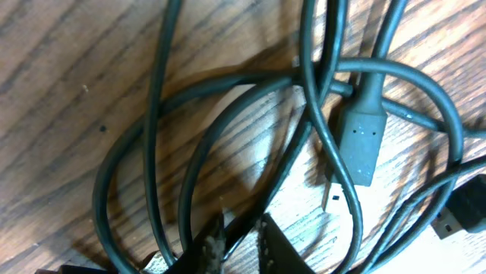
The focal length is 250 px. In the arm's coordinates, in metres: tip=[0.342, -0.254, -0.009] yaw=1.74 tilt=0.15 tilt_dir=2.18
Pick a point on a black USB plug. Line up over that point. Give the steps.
Black USB plug: at (461, 216)
Going straight down, the gripper lands at: (240, 223)
Gap right in the picture ~ 0.089 m
Gap up in the picture ~ 0.001 m
Picture right, in the arm's axes = (cos(yaw), sin(yaw)) = (cos(1.74), sin(1.74)) = (-0.168, 0.986)
Picture up, in the arm's axes = (-sin(yaw), cos(yaw)) = (-0.986, -0.168)
Move = gap right * picture right + gap up * picture up = 0.089 * (-0.168, 0.986) + 0.001 * (-0.986, -0.168) = (-0.016, 0.088) m
Goal = tip + move = (0.342, -0.254) + (-0.016, 0.088) = (0.326, -0.166) m
Length of the move = sqrt((-0.016)**2 + 0.088**2) = 0.089 m
Lined up before the move (within 0.02 m)? 0.089 >= 0.02, so no
